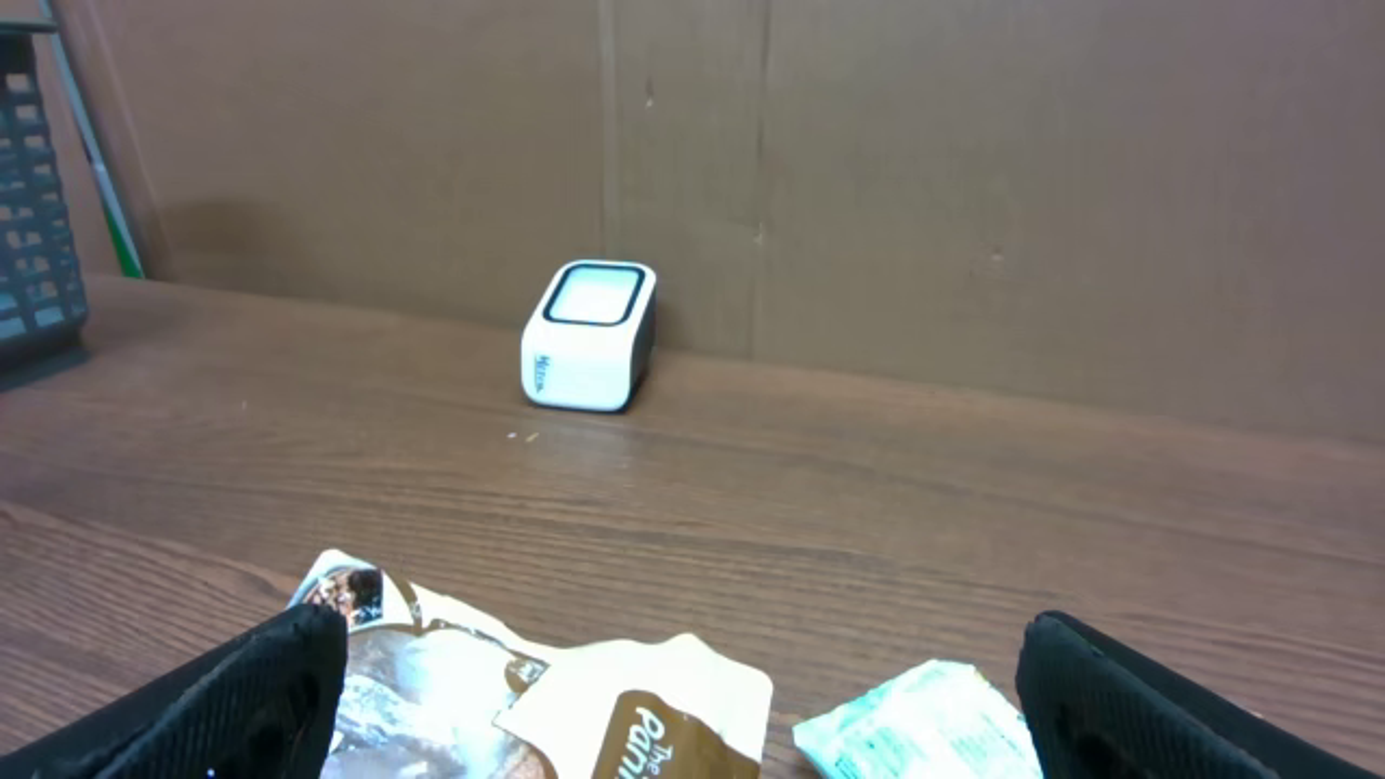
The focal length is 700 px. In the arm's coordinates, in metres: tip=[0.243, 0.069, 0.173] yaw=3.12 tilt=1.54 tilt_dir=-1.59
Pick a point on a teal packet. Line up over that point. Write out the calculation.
Teal packet: pixel (935, 725)
Spot straight below the gripper: below the picture
Offset right in the picture ≈ 0.094 m
Offset up in the picture ≈ 0.110 m
Picture right, in the arm's axes = (cos(yaw), sin(yaw)) = (cos(3.12), sin(3.12)) = (-1.000, 0.022)
Picture up, in the arm's axes = (-sin(yaw), cos(yaw)) = (-0.022, -1.000)
Move = offset right × picture right + offset up × picture up = 0.094 × (-1.000, 0.022) + 0.110 × (-0.022, -1.000) = (-0.096, -0.108) m
Target = tip + move = (0.243, 0.069) + (-0.096, -0.108) = (0.147, -0.039) m
Length of the move = √((-0.096)² + (-0.108)²) = 0.144 m
Already lined up (within 0.02 m)? 0.144 ≥ 0.02, so no
